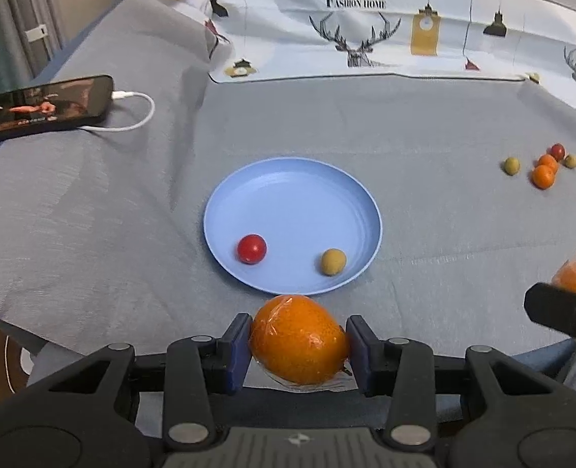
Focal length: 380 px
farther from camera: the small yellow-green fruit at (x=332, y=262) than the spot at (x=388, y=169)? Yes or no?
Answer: No.
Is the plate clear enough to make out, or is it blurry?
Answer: The plate is clear and easy to make out.
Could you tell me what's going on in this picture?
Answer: A black gripper holds a round orange fruit in front of a pale blue plate with small fruits on it, all on a grey printed cloth.
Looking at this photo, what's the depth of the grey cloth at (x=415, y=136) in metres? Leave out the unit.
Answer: 0.567
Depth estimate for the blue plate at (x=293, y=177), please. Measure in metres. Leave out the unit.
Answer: 0.485
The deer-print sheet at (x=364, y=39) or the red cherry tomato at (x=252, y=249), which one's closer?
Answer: red cherry tomato
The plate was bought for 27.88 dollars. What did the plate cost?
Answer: The plate cost 27.88 dollars.
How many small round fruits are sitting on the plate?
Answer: There are two small round fruits on the plate.
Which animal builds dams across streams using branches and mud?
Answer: The beaver
